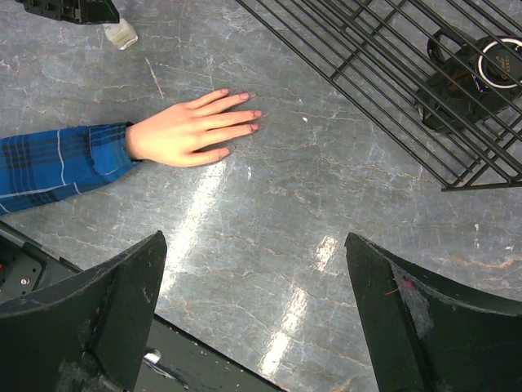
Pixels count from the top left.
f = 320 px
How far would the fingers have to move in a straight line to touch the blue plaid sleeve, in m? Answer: ~0.419 meters
